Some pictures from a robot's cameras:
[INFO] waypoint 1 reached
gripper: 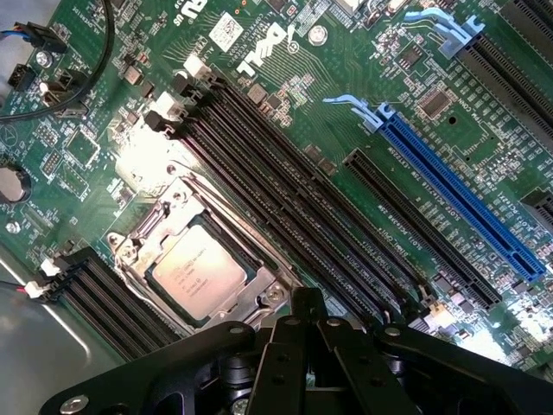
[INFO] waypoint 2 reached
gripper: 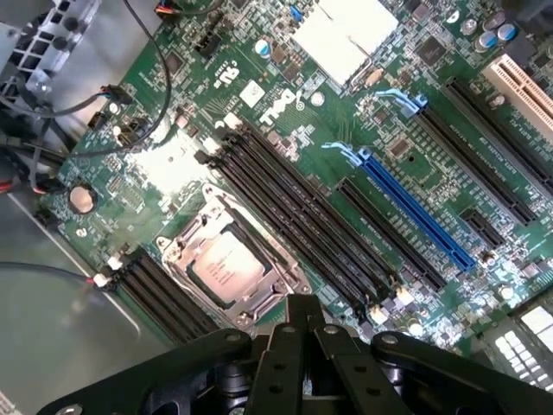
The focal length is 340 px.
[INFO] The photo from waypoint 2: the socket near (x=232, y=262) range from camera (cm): 23.5
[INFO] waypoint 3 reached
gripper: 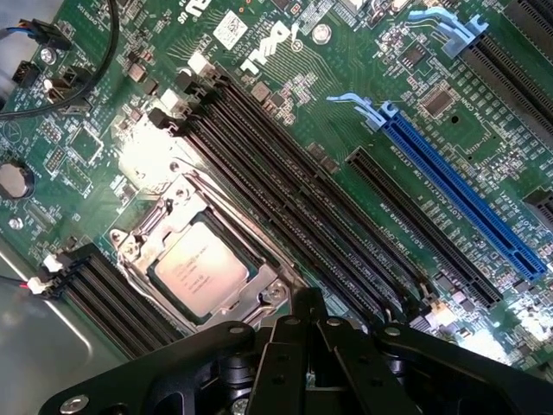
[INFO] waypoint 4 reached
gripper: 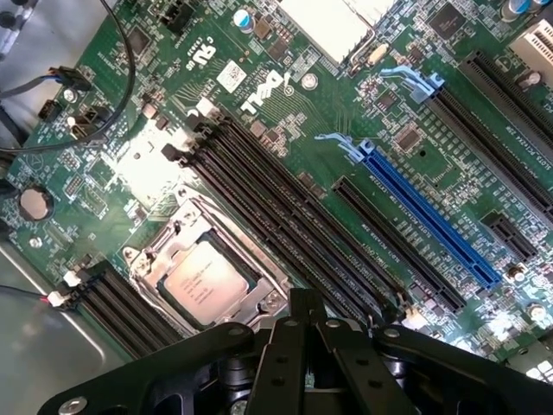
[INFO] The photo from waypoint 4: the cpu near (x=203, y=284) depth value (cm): 20.0
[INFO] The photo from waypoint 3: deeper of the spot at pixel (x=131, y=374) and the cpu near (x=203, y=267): cpu near (x=203, y=267)
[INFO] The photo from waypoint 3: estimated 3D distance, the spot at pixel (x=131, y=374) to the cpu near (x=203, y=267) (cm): 9.3
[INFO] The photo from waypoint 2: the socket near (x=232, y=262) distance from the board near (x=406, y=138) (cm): 13.7
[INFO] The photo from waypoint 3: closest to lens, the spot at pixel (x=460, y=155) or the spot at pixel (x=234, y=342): spot at pixel (x=234, y=342)
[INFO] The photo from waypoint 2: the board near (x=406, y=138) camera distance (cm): 20.1
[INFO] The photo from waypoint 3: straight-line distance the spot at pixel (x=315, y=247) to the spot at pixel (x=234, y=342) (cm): 7.4
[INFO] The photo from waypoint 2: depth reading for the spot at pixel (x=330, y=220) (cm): 21.9
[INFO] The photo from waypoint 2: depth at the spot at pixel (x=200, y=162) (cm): 21.2
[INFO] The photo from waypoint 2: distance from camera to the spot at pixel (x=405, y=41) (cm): 19.1
